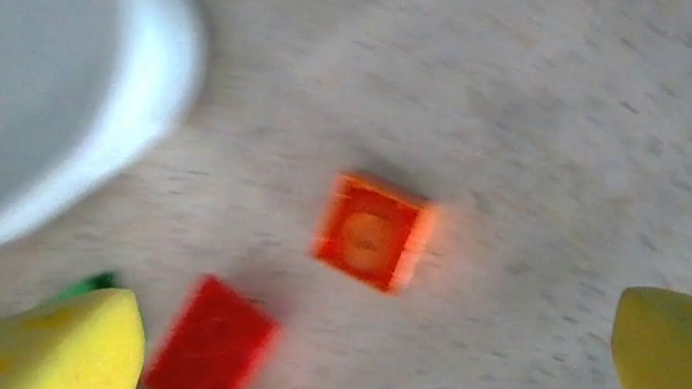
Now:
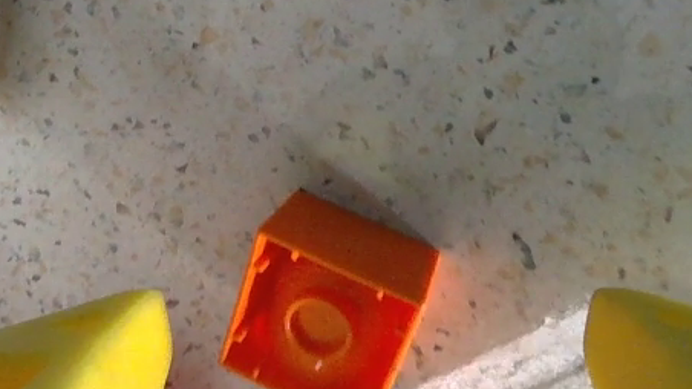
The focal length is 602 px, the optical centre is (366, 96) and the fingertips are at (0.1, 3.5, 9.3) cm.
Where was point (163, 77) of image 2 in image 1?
[286, 103]
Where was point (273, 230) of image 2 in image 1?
[349, 175]
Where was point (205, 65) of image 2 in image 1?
[312, 96]
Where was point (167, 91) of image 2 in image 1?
[287, 111]
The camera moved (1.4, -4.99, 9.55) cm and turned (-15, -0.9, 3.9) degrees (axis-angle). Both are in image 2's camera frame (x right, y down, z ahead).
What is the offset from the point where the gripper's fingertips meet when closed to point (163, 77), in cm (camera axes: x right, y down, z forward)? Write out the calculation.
In image 1: (286, 103)
Lens distortion: small
Without the rotation = (286, 103) rotated by (15, 0.9, -3.9) degrees = (289, -52)
Shift in y = -52 - 77 = -129 px
Pixels from centre = -52 - 96 = -148 px
Depth = (focal length * move down - pixels from centre * move ahead) / shift = (602 * (-4.99) - (-148) * 9.55) / (-129) = (-3003.98 - (-1413.4)) / (-129) = -1590.58 / (-129) = 12.3 cm
Right of the camera = (x - centre x) * depth / focal length = (163 - 366) * 12.3 / 602 = -4.1 cm
Down from the camera = (y - centre y) * depth / focal length = (77 - 96) * 12.3 / 602 = -0.4 cm
From the fingertips = (right, down, depth) - fingertips = (-4.1, -0.4, 12.3) - (0.1, 3.5, 9.3) = (-4.2, -3.9, 3.0) cm
Is that point where the fingertips would close? no
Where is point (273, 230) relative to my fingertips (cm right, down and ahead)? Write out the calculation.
In image 1: (349, 175)
Lens distortion: small
Without the rotation = (349, 175) rotated by (15, 0.9, -3.9) degrees = (359, 17)
Shift in y = 17 - 230 = -213 px
Pixels from centre = 17 - 96 = -79 px
Depth = (focal length * move down - pixels from centre * move ahead) / shift = (602 * (-4.99) - (-79) * 9.55) / (-213) = (-3003.98 - (-754.45)) / (-213) = -2249.53 / (-213) = 10.6 cm
Right of the camera = (x - centre x) * depth / focal length = (273 - 366) * 10.6 / 602 = -1.6 cm
Down from the camera = (y - centre y) * depth / focal length = (230 - 96) * 10.6 / 602 = 2.4 cm
From the fingertips = (right, down, depth) - fingertips = (-1.6, 2.4, 10.6) - (0.1, 3.5, 9.3) = (-1.7, -1.1, 1.3) cm
Is that point where the fingertips would close? no
